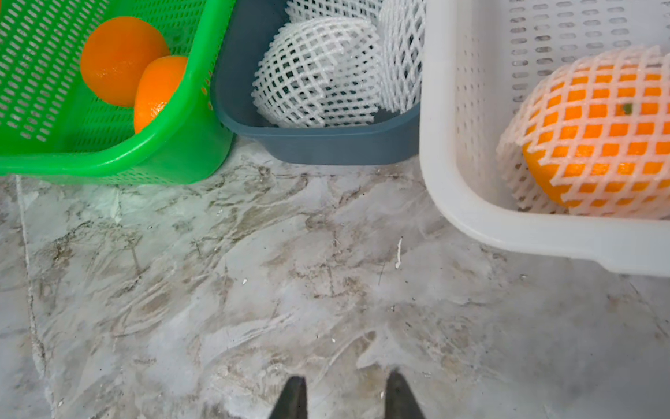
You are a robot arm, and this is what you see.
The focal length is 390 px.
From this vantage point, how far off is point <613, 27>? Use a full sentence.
The photo places point <613, 27> at a depth of 25.3 cm.

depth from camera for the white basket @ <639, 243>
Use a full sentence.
The range from the camera to the white basket @ <639, 243> is 12.4 cm.

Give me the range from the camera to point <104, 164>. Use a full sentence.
The photo places point <104, 164> at a depth of 22.3 cm.

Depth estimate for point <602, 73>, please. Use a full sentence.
The depth at point <602, 73> is 17.9 cm.

